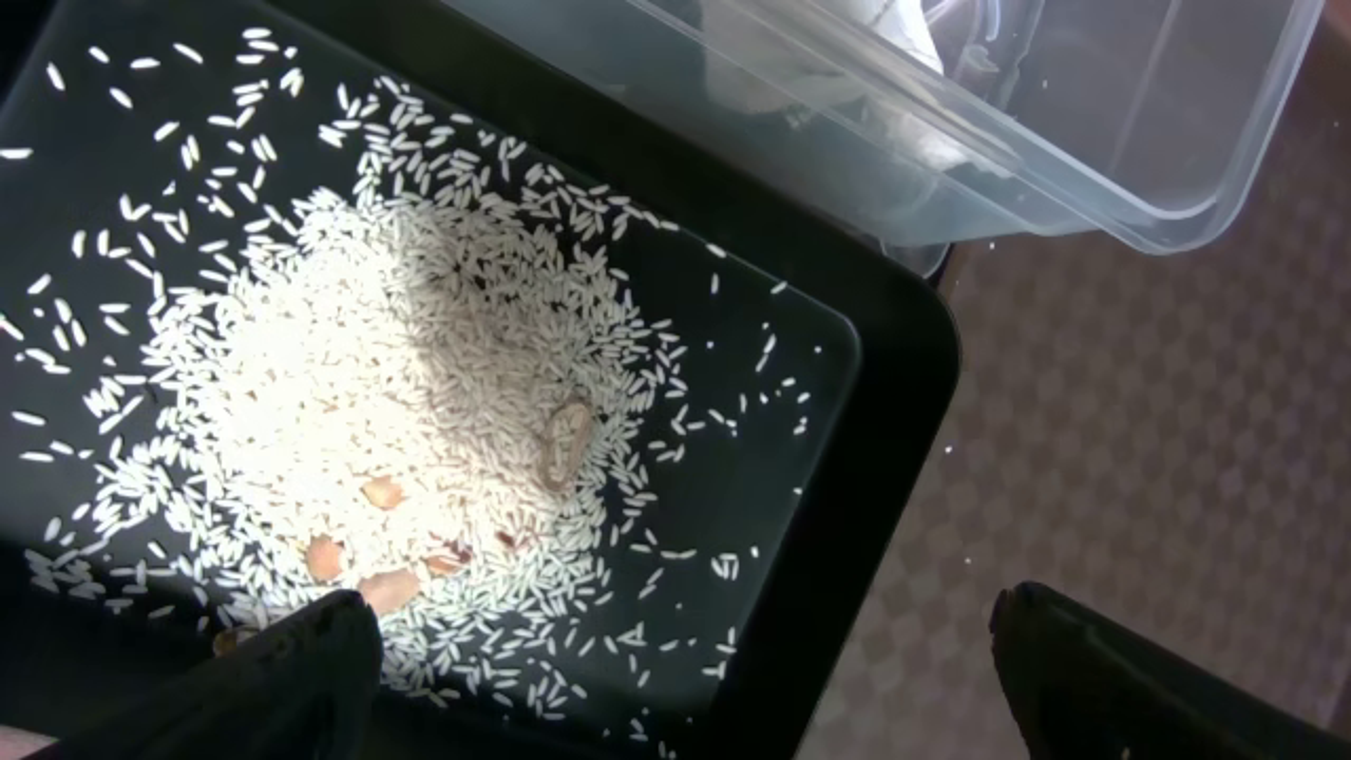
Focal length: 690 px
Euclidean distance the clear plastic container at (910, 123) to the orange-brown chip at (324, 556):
189 millimetres.
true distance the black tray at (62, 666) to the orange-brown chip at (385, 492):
88 millimetres.
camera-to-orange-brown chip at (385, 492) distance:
198 millimetres.
